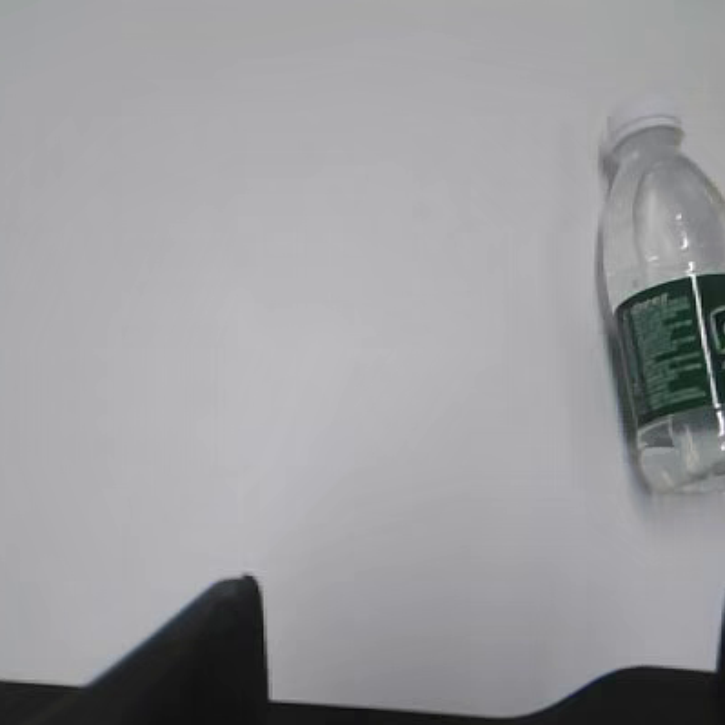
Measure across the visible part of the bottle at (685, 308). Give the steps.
True size ~ 17.2 cm
Edge pixels: (645, 101), (721, 489)
Size in the image = sqrt((721 - 645)**2 + (489 - 101)**2) = 395 px
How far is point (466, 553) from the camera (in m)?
0.365
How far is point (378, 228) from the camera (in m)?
0.402
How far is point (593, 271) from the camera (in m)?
0.413
